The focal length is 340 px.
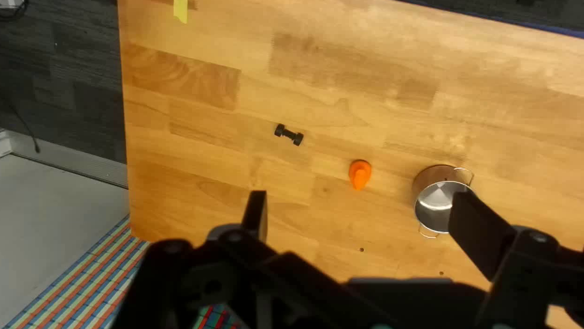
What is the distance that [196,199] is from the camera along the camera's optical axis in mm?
738

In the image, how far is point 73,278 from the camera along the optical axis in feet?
3.814

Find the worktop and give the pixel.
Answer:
[200,109]

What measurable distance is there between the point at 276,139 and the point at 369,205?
0.213 m

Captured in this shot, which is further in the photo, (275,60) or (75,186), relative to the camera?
(75,186)

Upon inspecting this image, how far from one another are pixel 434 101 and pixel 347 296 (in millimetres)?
521

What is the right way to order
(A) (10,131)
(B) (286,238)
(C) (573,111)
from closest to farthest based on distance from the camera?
(C) (573,111)
(B) (286,238)
(A) (10,131)

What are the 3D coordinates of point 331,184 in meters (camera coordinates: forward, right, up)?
(0.642, 0.074, -0.037)

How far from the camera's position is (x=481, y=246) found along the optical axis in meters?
0.134

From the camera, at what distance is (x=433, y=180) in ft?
1.850

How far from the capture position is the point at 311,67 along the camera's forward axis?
0.561m

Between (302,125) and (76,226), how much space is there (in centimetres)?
140.2

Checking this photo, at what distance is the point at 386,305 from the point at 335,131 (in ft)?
1.712

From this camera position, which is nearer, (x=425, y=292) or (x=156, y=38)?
(x=425, y=292)

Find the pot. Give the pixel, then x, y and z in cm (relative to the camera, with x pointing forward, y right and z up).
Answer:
[439,195], at (58.4, 25.3, -5.4)

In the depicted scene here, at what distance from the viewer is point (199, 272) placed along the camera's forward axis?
10.9 cm

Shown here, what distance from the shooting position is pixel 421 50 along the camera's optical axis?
51.3cm

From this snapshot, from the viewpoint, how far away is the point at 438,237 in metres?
0.635

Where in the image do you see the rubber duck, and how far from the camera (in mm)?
(360, 173), 587 mm

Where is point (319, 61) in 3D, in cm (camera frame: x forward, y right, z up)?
(55.4, 4.5, 16.7)
